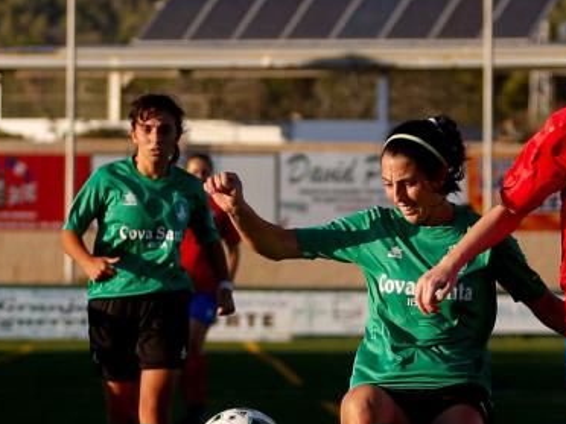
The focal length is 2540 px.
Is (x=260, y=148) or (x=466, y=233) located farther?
(x=260, y=148)

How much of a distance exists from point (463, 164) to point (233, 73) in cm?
5620

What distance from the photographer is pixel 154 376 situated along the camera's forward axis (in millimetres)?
11487

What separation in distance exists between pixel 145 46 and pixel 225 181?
183 feet

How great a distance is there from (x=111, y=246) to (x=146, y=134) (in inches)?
21.3

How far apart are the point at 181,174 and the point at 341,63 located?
4801 centimetres

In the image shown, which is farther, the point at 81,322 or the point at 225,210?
the point at 81,322

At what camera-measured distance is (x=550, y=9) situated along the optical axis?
6131cm

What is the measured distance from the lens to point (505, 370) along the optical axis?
29.3 metres

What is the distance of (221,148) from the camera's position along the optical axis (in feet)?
163

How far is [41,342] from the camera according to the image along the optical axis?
3557cm

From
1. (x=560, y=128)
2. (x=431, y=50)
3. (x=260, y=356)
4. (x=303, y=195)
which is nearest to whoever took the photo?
(x=560, y=128)

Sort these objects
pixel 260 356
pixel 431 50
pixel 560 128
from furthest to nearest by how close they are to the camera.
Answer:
pixel 431 50
pixel 260 356
pixel 560 128

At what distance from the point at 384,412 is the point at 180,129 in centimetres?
383

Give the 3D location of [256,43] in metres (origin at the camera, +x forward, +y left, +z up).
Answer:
(62.80, 0.66, 4.18)

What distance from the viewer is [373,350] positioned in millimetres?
8320

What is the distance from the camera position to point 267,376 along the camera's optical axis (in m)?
27.2

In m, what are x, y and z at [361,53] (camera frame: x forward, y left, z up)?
(60.86, -1.88, 3.79)

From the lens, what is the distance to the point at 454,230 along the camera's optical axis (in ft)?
27.4

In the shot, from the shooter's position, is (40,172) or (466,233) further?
(40,172)

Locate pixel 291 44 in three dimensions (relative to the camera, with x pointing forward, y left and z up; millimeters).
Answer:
(61975, -205, 4085)

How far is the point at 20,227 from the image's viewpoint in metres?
50.1

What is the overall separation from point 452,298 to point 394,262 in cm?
23
